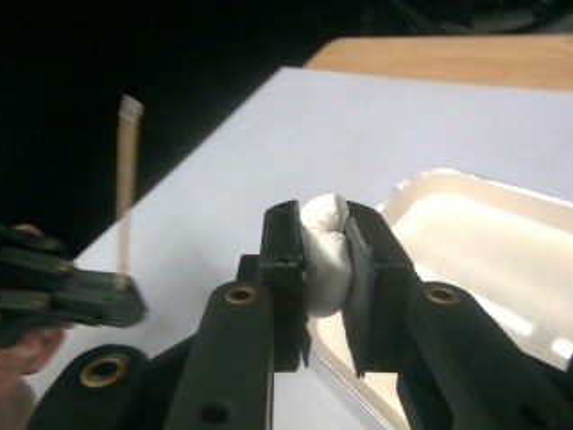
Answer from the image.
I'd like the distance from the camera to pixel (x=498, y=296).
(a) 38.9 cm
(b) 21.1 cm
(b)
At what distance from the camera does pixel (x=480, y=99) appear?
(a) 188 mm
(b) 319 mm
(b)
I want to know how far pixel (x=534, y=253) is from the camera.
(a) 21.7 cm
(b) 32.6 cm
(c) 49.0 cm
(a)
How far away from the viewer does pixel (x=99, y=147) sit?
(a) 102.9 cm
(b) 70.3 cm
(a)
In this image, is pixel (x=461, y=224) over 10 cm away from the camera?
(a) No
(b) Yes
(b)
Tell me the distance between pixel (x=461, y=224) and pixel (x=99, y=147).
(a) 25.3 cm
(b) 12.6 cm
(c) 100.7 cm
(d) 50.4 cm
(c)
